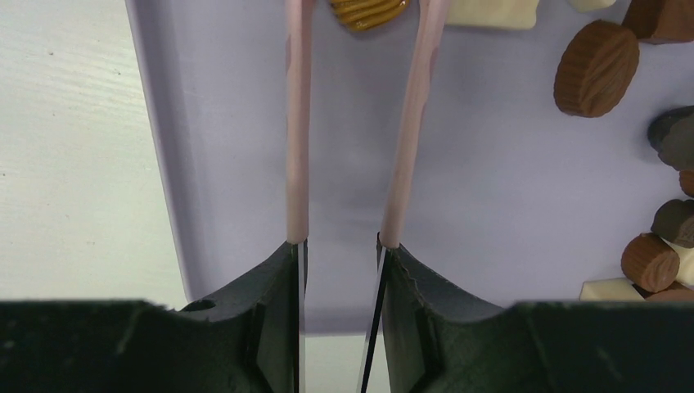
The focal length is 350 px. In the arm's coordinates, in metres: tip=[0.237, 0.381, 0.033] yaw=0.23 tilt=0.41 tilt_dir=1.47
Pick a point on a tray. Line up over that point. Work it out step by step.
Tray: pixel (543, 183)
Where the gripper would land: (335, 211)
Error right in the image ≈ 0.102 m
Error up in the image ≈ 0.010 m
Image right, in the arm's axes = (cos(yaw), sin(yaw)) = (cos(0.23), sin(0.23)) = (0.974, 0.228)
Image up, in the arm's axes = (-sin(yaw), cos(yaw)) = (-0.228, 0.974)
Move = error right · image right + error up · image up = 0.102 · (0.974, 0.228) + 0.010 · (-0.228, 0.974) = (0.097, 0.033) m
Goal = tip + move = (0.237, 0.381) + (0.097, 0.033) = (0.334, 0.414) m
Length of the move = √(0.097² + 0.033²) = 0.102 m
Lined up before moving (within 0.02 m)? 0.102 ≥ 0.02, so no
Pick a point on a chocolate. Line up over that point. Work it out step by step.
Chocolate: pixel (598, 63)
Where the gripper would land: (335, 211)
Error right in the image ≈ 0.100 m
Error up in the image ≈ 0.067 m
Image right, in the arm's axes = (cos(yaw), sin(yaw)) = (cos(0.23), sin(0.23)) = (0.974, 0.228)
Image up, in the arm's axes = (-sin(yaw), cos(yaw)) = (-0.228, 0.974)
Move = error right · image right + error up · image up = 0.100 · (0.974, 0.228) + 0.067 · (-0.228, 0.974) = (0.082, 0.088) m
Goal = tip + move = (0.237, 0.381) + (0.082, 0.088) = (0.319, 0.469) m
Length of the move = √(0.082² + 0.088²) = 0.120 m
Lined up before moving (within 0.02 m)? 0.120 ≥ 0.02, so no
